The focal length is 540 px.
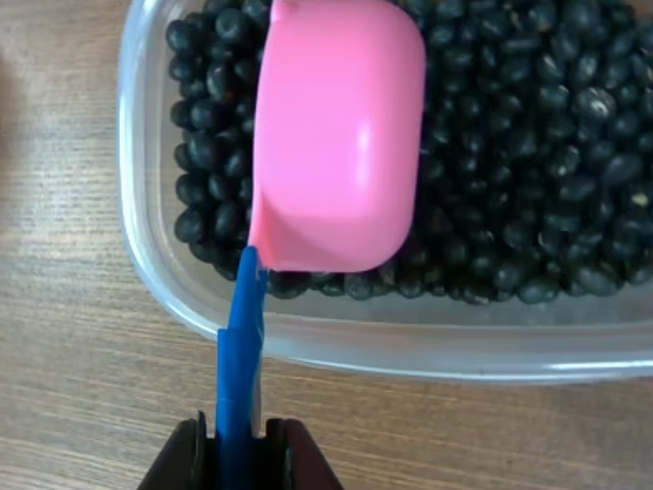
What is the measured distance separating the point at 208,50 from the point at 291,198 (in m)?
0.053

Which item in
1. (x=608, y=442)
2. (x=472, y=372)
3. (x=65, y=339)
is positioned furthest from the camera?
(x=65, y=339)

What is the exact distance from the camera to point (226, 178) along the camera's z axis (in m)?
0.146

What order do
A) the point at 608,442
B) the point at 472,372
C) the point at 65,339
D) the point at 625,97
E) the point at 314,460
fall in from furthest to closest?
the point at 65,339 → the point at 608,442 → the point at 625,97 → the point at 472,372 → the point at 314,460

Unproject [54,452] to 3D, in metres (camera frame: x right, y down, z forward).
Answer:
(-0.119, 0.091, 0.219)

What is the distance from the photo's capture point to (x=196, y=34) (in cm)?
14.1

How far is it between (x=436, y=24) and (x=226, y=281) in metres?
0.099

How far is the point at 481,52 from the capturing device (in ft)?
0.553

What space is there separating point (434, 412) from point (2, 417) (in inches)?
7.31

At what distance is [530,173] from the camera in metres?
0.170

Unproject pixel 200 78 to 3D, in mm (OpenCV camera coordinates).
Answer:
(-35, -46, 145)

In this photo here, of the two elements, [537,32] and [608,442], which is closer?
[537,32]

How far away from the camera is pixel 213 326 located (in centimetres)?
13.4

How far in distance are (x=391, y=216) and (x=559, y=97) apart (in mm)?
71

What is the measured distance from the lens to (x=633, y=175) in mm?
160

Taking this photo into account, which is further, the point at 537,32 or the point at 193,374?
the point at 193,374

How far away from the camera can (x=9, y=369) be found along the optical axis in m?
0.222

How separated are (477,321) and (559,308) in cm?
2.2

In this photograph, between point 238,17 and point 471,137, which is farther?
point 471,137

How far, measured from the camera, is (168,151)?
0.145 meters

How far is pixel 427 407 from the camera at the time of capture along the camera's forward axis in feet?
0.658

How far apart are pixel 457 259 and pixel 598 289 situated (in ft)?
0.120

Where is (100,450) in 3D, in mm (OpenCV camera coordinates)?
(-96, 88, 216)
